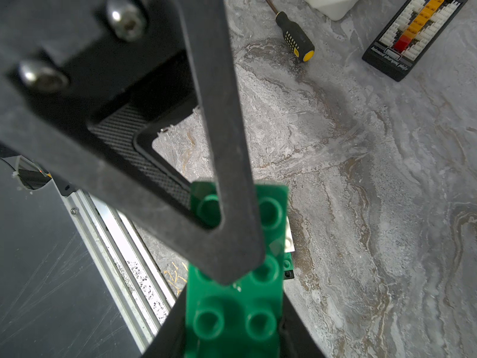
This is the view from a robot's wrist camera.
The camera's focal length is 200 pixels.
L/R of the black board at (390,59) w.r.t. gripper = Right
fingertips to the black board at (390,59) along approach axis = 279 mm
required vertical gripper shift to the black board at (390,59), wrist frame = Up: 99 mm
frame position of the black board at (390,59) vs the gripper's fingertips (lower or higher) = Higher
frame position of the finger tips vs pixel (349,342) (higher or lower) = Higher
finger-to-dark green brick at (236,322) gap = 31 mm
